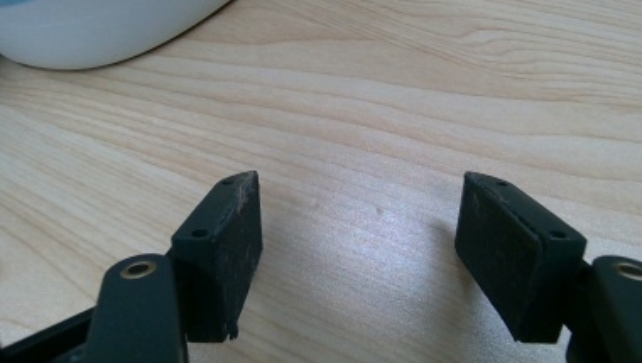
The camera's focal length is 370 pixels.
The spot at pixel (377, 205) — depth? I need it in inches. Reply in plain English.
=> Measured from the camera, the spot at pixel (377, 205) is 4.4 inches away.
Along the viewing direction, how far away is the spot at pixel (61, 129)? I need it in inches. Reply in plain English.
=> From the viewpoint of this photo, the spot at pixel (61, 129) is 5.1 inches away.
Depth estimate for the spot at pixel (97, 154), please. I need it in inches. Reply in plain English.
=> The spot at pixel (97, 154) appears at a camera distance of 4.9 inches.
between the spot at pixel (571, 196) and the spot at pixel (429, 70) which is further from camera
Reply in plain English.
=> Comparing the spot at pixel (429, 70) and the spot at pixel (571, 196), the more distant object is the spot at pixel (429, 70).
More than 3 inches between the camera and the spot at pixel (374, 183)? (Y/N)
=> Y.
